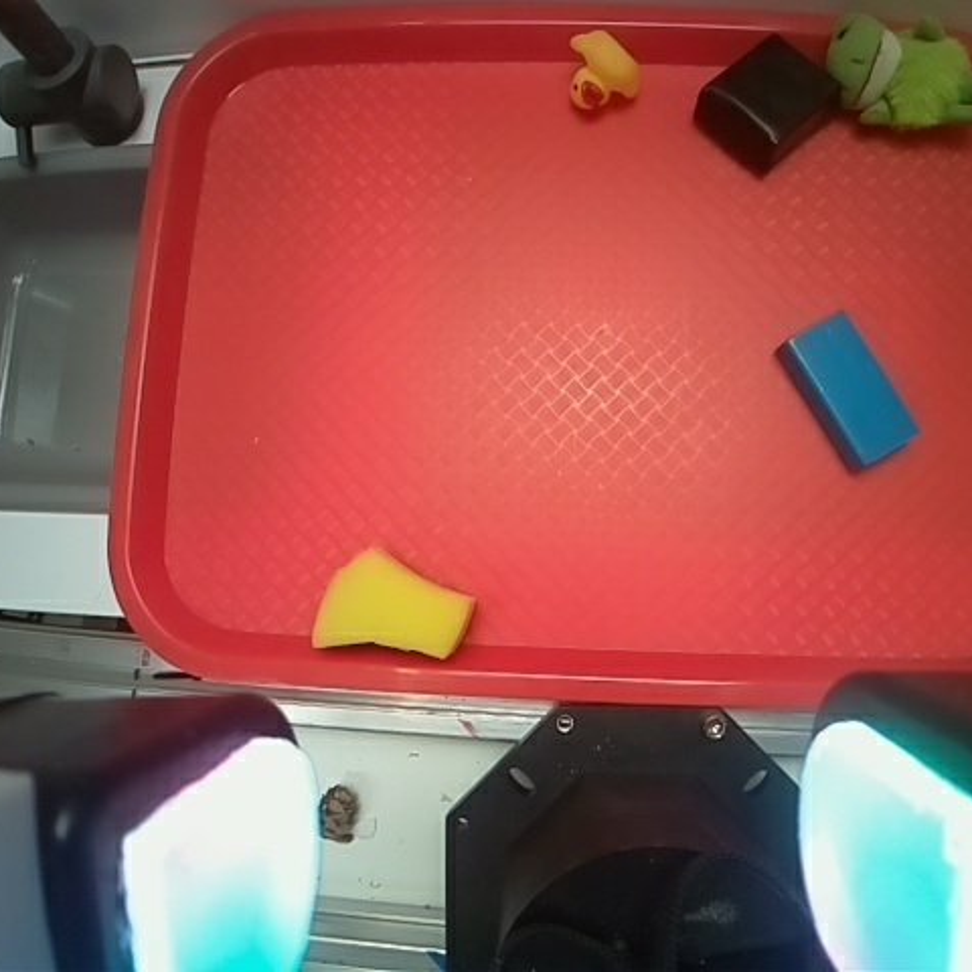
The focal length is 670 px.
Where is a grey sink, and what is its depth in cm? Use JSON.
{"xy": [13, 345], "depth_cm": 31.5}
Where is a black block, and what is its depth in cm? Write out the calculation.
Location: (766, 104)
Edge pixels: (718, 144), (814, 63)
Size in the image = √((814 − 718)² + (144 − 63)²) = 126 px
Actual size ≈ 5.3 cm
Distance = focal length × actual size / size in the image = 670 × 5.3 / 126 = 28.2 cm
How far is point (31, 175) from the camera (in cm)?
32.2
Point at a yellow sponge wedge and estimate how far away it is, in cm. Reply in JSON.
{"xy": [391, 604], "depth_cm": 26.5}
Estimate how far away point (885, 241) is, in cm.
29.1
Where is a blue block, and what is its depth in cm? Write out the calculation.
Location: (851, 391)
Edge pixels: (807, 328), (890, 455)
Size in the image = √((890 − 807)² + (455 − 328)²) = 152 px
Actual size ≈ 6.3 cm
Distance = focal length × actual size / size in the image = 670 × 6.3 / 152 = 27.8 cm
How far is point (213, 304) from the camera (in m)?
0.304
